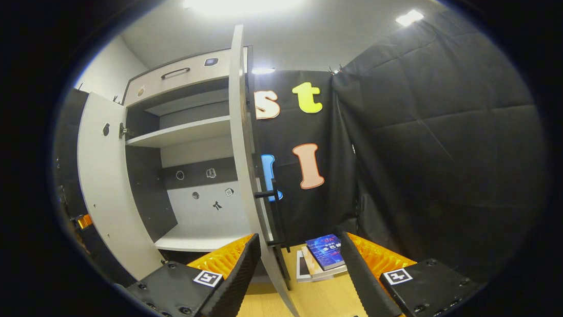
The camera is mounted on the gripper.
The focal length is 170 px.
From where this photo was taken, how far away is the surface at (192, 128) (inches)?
17.5 inches
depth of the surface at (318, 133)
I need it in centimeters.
105.0 centimeters
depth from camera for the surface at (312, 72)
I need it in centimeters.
111.1 centimeters
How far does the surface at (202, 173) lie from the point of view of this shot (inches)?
28.0 inches
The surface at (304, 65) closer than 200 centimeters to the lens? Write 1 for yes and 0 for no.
1
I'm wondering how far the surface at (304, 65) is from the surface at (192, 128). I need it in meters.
1.083 meters
